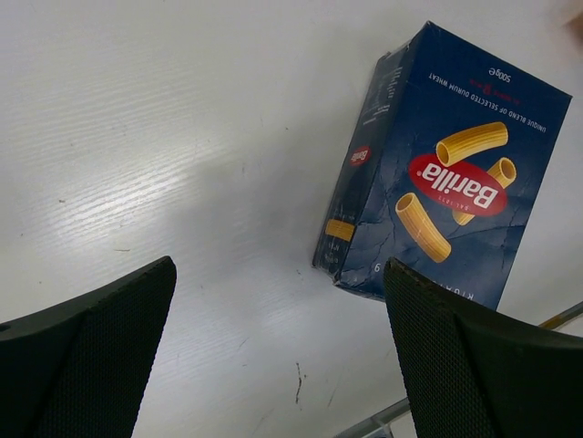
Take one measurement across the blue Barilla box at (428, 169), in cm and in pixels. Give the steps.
Actual size ≈ 15.2 cm
Opposite edges: (351, 142), (532, 207)
Size in the image = sqrt((532 - 351)^2 + (207 - 142)^2) = 192 px
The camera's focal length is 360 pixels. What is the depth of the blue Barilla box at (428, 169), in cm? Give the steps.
Depth = focal length * actual size / size in the image = 360 * 15.2 / 192 = 28.5 cm
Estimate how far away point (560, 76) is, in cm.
36.1
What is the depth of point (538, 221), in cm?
37.5
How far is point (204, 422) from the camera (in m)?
0.314
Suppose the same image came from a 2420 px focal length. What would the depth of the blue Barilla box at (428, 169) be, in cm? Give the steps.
Depth = focal length * actual size / size in the image = 2420 * 15.2 / 192 = 191.6 cm
